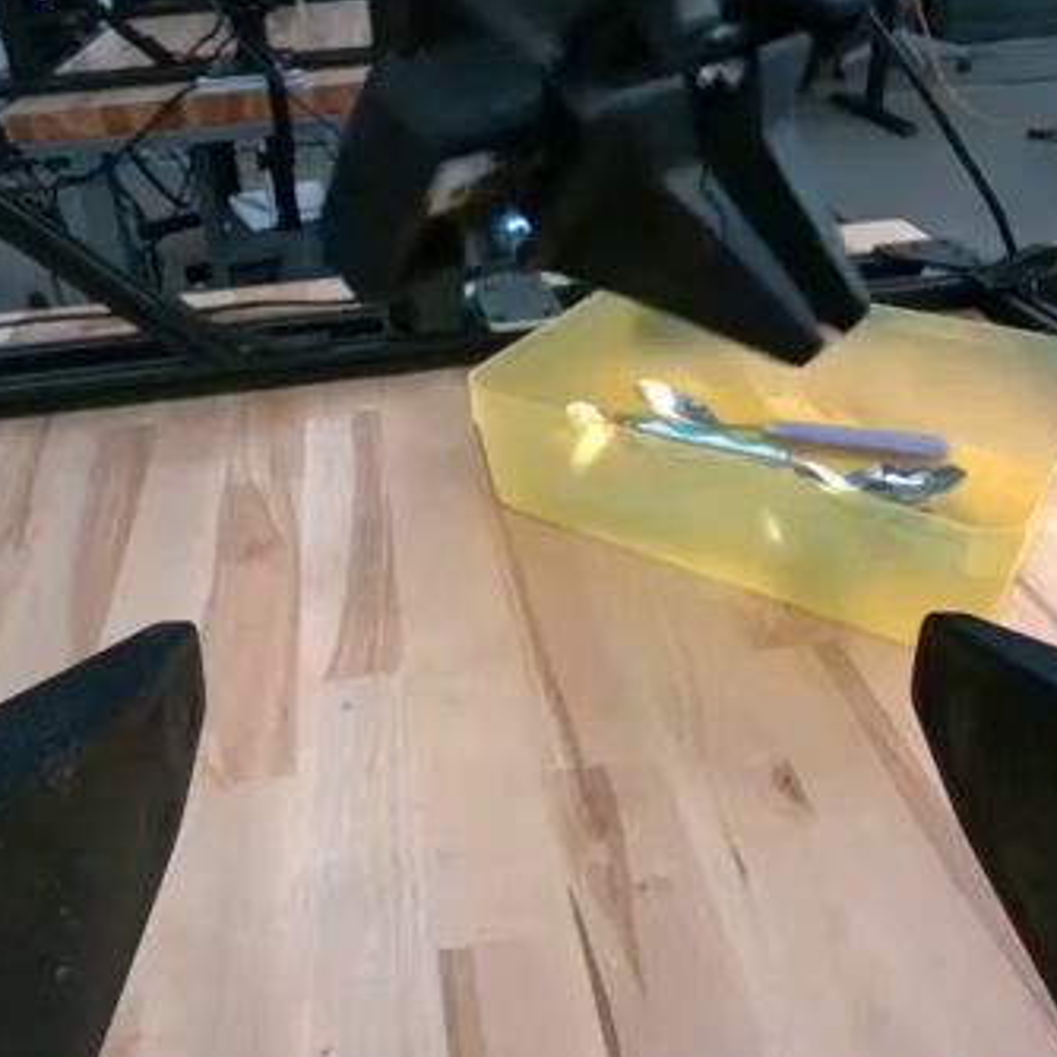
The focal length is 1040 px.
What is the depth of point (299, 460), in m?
0.573
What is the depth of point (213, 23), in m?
1.742
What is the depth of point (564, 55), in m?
0.241
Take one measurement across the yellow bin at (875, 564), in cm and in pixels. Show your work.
True span ≈ 27.7 cm
Edges: (471, 387), (1042, 501)
Span in the image = √((1042 − 471)² + (501 − 387)²) = 582 px
